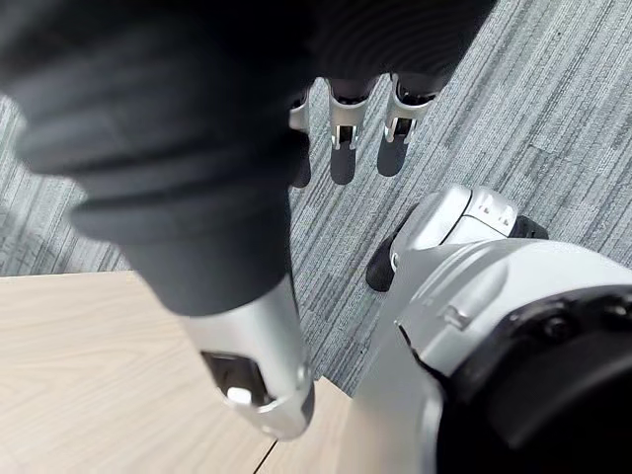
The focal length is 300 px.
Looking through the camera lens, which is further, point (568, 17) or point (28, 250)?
point (28, 250)

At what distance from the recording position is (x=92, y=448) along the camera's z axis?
0.917 feet

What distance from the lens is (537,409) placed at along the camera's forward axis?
6.2 cm

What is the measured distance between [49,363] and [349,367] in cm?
46.9

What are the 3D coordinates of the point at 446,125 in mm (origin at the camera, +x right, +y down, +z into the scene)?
(261, -228, 559)

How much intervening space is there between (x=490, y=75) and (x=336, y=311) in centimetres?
52.2

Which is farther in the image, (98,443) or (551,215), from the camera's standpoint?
(551,215)

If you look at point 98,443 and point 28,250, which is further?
point 28,250

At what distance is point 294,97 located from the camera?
2.20 inches

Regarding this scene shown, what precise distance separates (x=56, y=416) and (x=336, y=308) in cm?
44.3

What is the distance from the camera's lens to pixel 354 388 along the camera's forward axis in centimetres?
59.7

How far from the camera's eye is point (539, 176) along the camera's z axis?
51.7 centimetres

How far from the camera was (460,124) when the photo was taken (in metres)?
0.553

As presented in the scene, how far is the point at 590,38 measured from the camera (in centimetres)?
49.7

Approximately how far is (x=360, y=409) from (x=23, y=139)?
0.140 meters

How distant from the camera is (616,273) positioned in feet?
0.280

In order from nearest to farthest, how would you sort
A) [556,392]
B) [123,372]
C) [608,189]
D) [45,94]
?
[45,94]
[556,392]
[123,372]
[608,189]

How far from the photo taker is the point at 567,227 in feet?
1.655

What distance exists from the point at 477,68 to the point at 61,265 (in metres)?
1.078

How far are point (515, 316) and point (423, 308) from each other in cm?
3.6

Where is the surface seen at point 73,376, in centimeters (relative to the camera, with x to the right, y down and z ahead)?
(-25.9, 14.3, 33.3)

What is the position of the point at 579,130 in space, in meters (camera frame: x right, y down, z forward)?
(0.462, -0.199, 0.502)

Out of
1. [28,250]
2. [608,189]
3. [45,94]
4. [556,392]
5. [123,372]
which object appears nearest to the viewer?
[45,94]
